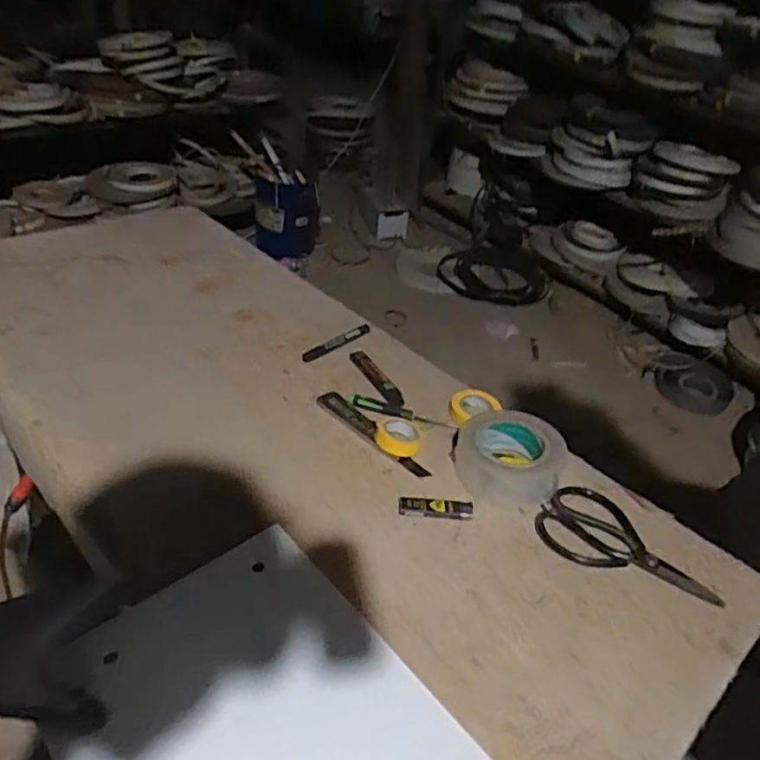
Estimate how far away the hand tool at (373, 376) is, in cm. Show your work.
Opposite edges: (354, 351), (402, 408)
Real size parallel to the image plane ≈ 10.4 cm
Size in the image = √((402 − 354)² + (408 − 351)²) = 75 px
Focal length ≈ 640 px
Depth = focal length × real size ÷ size in the image = 640 × 10.4 ÷ 75 = 88.7 cm
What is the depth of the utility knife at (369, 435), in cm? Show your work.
Opposite edges: (321, 395), (430, 475)
Real size parallel to the image plane ≈ 17.1 cm
Size in the image = √((430 − 321)² + (475 − 395)²) = 135 px
Depth = focal length × real size ÷ size in the image = 640 × 17.1 ÷ 135 = 81.1 cm
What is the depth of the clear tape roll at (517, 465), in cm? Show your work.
Opposite edges: (453, 454), (568, 454)
Real size parallel to the image plane ≈ 13.7 cm
Size in the image = 568 − 453 = 115 px
Depth = focal length × real size ÷ size in the image = 640 × 13.7 ÷ 115 = 76.2 cm
